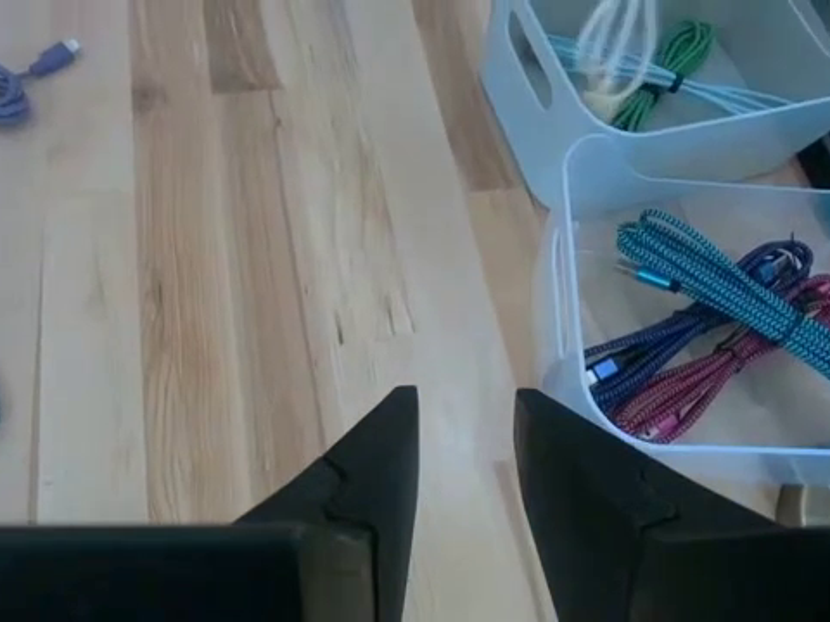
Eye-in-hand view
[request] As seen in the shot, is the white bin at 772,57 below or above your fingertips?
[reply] Above
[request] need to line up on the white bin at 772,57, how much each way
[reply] Right 0.214 metres, up 0.083 metres
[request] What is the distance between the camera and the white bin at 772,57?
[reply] About 0.354 metres
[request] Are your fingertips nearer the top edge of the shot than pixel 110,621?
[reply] Yes
